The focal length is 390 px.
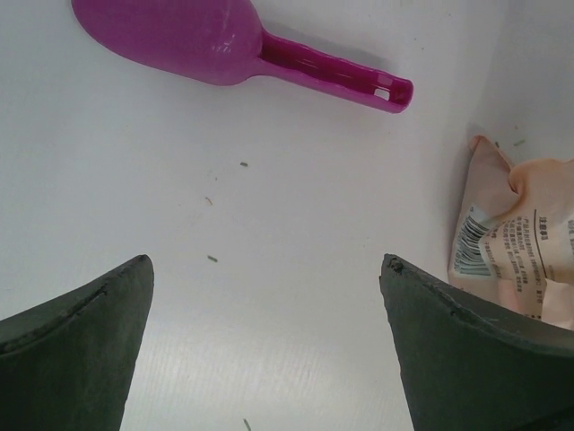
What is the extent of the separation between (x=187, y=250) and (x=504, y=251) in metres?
0.226

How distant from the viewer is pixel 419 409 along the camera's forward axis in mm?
113

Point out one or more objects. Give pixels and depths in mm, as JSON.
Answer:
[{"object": "magenta scoop", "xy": [183, 36], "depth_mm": 226}]

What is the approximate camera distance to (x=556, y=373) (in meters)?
0.060

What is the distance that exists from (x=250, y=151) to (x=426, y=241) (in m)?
0.169

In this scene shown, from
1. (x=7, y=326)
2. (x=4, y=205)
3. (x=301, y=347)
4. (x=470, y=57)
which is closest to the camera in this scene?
(x=7, y=326)

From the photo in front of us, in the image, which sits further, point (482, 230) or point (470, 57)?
point (470, 57)

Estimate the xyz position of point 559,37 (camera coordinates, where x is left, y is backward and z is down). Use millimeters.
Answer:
(-246, -358, -161)

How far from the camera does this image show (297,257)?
29.5cm

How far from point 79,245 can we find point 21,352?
19.8 centimetres

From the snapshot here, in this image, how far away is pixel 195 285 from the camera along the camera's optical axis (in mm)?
273

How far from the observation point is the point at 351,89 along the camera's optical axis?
0.273 metres

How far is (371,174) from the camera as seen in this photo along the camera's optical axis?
309mm

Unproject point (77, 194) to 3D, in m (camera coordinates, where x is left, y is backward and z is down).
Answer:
(0.136, -0.243, -0.014)

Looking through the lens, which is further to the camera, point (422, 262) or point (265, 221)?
point (422, 262)

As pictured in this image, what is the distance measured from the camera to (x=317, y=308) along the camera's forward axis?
0.999 feet

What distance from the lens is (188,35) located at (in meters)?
0.226

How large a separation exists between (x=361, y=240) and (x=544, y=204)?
124 mm
